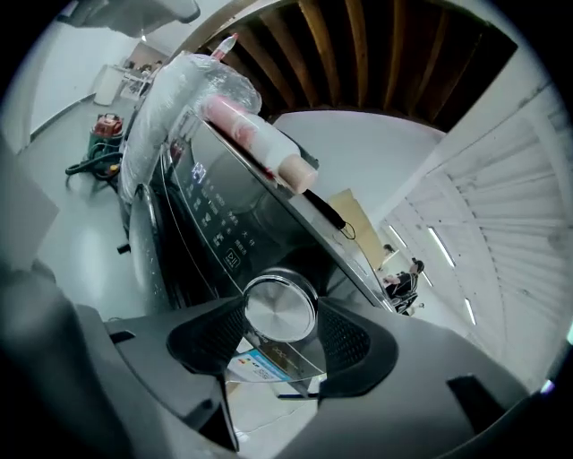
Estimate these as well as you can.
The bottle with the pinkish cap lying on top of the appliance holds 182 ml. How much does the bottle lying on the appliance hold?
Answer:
182 ml
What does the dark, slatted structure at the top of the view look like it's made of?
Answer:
It looks like it's made of wood.
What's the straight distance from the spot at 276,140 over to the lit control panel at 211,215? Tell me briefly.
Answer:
Around 101 mm, point to point.
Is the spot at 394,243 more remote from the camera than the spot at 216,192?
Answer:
yes
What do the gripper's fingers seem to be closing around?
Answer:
They are on either side of a round silver knob on the front of an appliance.
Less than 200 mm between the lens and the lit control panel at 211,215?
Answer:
yes
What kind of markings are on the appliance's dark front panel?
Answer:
Small, pale symbols and lettering
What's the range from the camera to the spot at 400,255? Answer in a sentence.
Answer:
The camera is 4358 mm from the spot at 400,255.
